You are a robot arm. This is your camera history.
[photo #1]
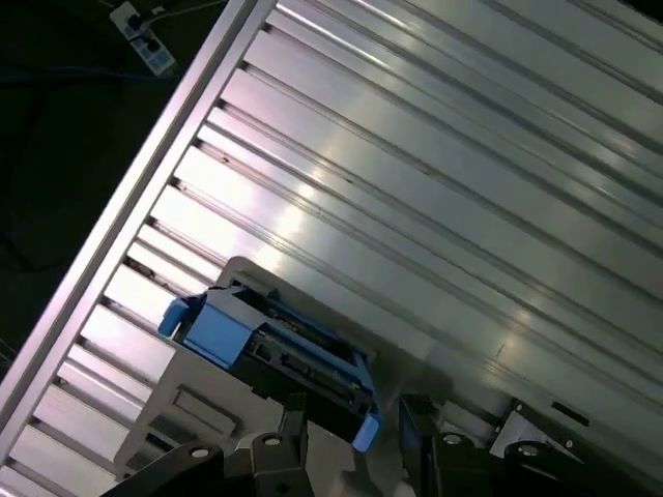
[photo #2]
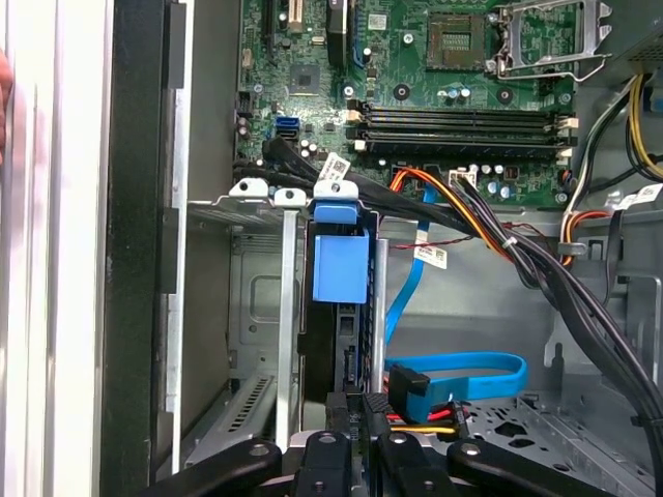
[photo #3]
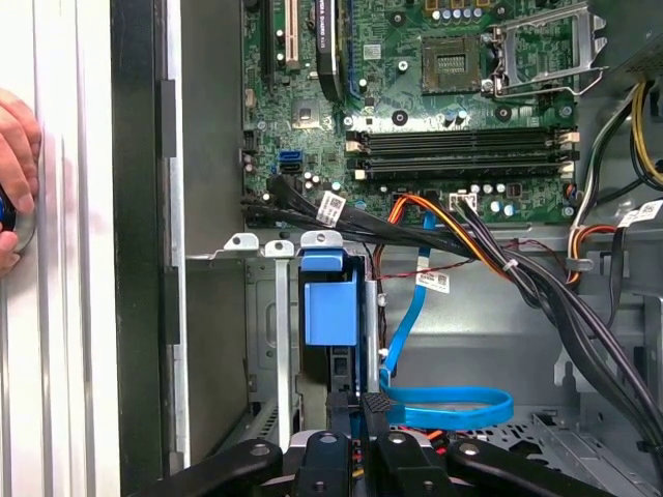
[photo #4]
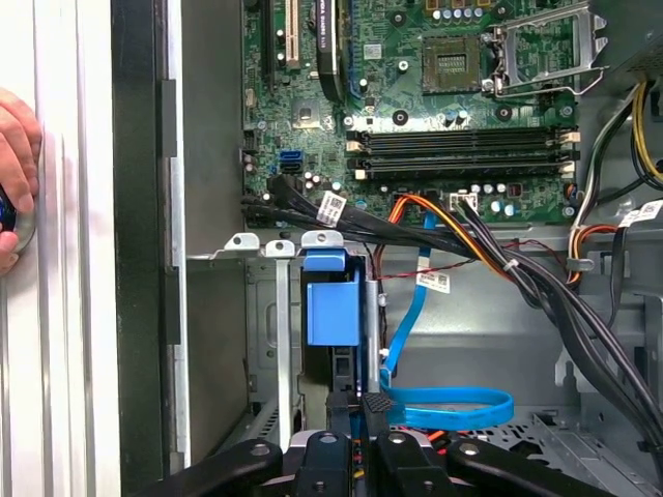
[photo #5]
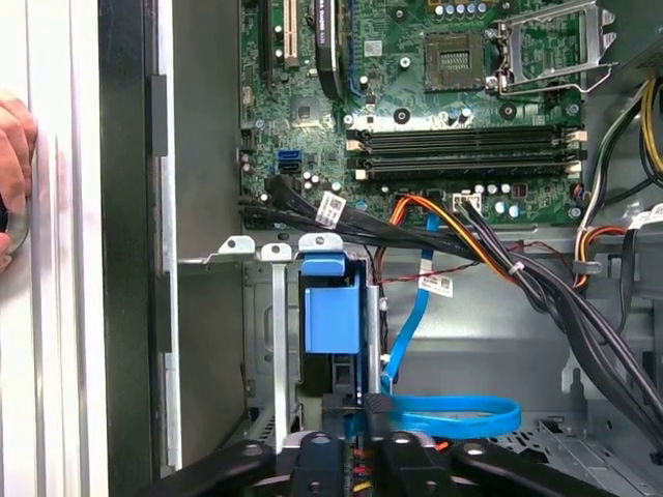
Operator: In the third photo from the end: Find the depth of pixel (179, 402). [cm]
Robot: Approx. 16.8 cm.
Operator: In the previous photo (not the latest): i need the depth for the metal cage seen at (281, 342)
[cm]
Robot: Approx. 17.6 cm.
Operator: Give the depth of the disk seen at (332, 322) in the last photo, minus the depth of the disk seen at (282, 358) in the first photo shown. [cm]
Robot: -3.7 cm.
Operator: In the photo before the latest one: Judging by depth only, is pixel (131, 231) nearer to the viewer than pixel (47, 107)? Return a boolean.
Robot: True
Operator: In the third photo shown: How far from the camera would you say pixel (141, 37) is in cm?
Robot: Approx. 16.2 cm.
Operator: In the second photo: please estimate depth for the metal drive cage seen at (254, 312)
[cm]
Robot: Approx. 31.6 cm.
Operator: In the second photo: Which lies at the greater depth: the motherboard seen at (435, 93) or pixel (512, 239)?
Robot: The motherboard seen at (435, 93).
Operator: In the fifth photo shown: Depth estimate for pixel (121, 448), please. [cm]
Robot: Approx. 15.4 cm.
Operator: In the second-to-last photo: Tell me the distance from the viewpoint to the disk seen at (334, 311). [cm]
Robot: Approx. 17.1 cm.
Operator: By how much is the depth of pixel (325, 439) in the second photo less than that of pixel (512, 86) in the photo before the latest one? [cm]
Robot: 18.6 cm.
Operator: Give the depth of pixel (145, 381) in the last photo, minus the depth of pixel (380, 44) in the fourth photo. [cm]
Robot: -15.5 cm.
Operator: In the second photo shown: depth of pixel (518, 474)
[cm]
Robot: Approx. 9.2 cm.
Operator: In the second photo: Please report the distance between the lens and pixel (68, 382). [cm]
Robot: Approx. 32.9 cm.
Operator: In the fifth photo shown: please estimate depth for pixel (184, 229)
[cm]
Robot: Approx. 17.5 cm.
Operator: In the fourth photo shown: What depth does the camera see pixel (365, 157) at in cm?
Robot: Approx. 30.1 cm.
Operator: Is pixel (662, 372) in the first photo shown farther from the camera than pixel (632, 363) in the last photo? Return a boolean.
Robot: True
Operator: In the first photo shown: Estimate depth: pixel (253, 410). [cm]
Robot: Approx. 34.3 cm.
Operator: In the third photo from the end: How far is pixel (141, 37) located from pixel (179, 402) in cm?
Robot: Approx. 14.8 cm.
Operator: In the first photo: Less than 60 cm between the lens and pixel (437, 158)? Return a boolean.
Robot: True
